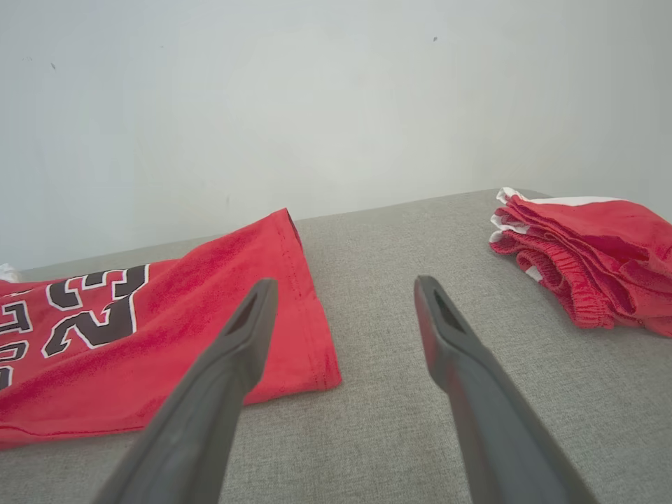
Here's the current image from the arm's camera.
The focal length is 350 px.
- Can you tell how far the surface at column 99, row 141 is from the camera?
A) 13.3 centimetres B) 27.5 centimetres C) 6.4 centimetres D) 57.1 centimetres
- D
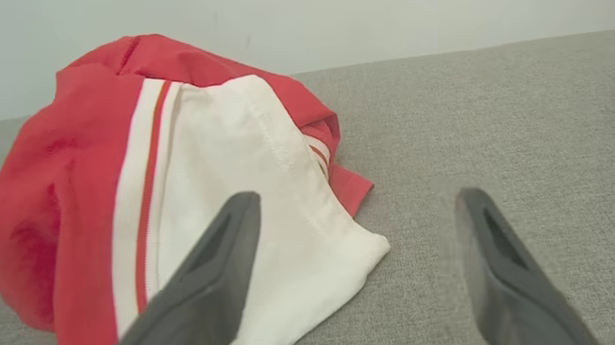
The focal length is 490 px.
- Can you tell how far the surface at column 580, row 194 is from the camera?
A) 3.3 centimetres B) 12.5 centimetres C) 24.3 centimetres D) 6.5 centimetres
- C
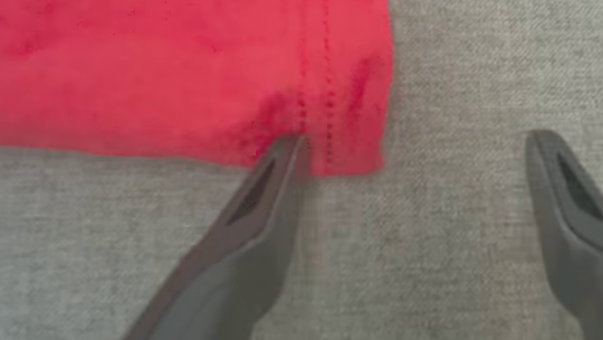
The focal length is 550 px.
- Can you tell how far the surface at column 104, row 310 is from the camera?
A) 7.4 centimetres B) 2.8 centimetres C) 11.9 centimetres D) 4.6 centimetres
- C
